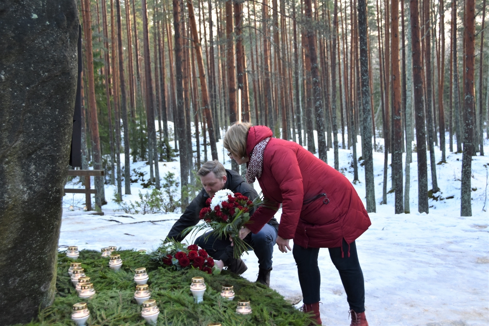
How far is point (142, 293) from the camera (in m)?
2.314
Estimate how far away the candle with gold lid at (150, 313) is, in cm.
208.2
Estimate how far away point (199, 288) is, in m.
2.420
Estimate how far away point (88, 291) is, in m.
2.367
